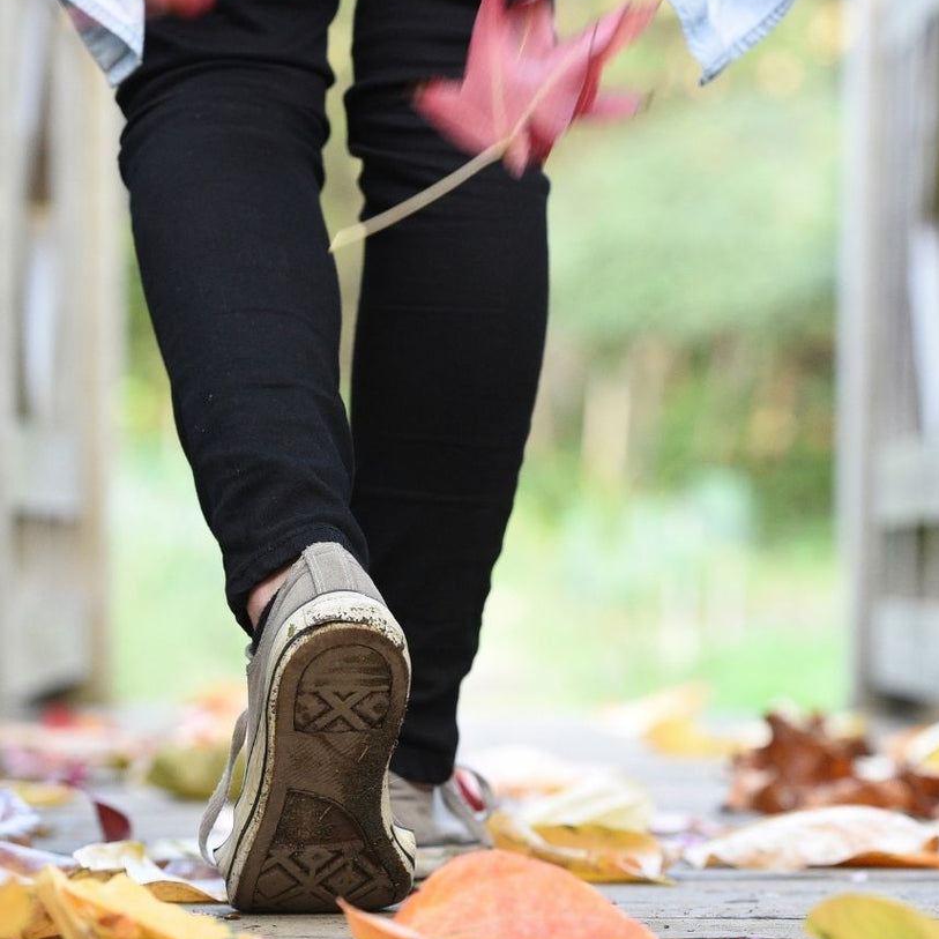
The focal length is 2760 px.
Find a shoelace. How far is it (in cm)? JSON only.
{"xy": [222, 790], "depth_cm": 165.9}
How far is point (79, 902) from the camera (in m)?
1.429
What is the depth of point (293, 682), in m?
1.527
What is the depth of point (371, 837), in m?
1.591
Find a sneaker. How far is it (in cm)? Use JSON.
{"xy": [319, 750], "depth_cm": 155.0}
